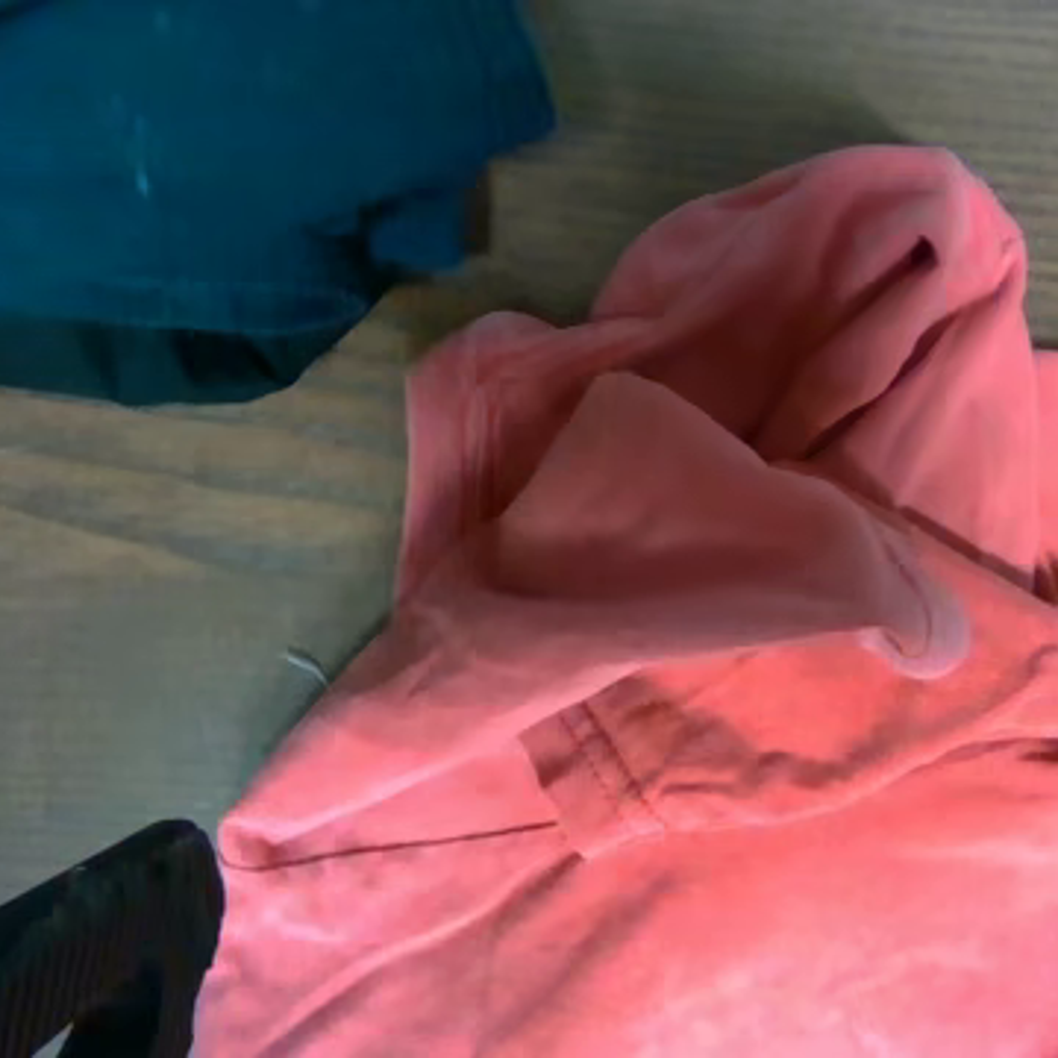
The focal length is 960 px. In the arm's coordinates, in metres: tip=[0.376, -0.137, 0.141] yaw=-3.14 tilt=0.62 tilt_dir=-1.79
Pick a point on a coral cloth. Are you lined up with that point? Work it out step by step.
Coral cloth: at (889, 598)
Where the gripper would land, going straight down: (585, 760)
Gap right in the image ≈ 0.053 m
Gap up in the image ≈ 0.034 m
Image right, in the arm's axes = (cos(yaw), sin(yaw)) = (cos(-3.14), sin(-3.14)) = (-1.000, -0.002)
Image up, in the arm's axes = (-sin(yaw), cos(yaw)) = (0.002, -1.000)
Move = gap right × image right + gap up × image up = 0.053 × (-1.000, -0.002) + 0.034 × (0.002, -1.000) = (-0.053, -0.034) m
Target = tip + move = (0.376, -0.137) + (-0.053, -0.034) = (0.323, -0.171) m
Length of the move = √((-0.053)² + (-0.034)²) = 0.063 m
Lined up (within 0.02 m)? 0.063 ≥ 0.02, so no
